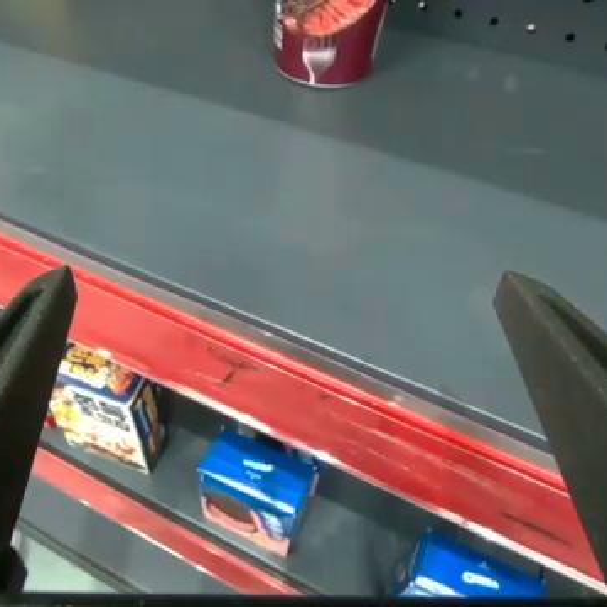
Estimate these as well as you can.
A gripper closing on the dark blue cracker box seen at (258,481) needs an opening of about 3.7 inches.
Looking at the can and the dark blue cracker box seen at (258,481), the camera sits closer to the can.
The distance from the dark blue cracker box seen at (258,481) to the can seen at (326,27) is 13.5 inches.
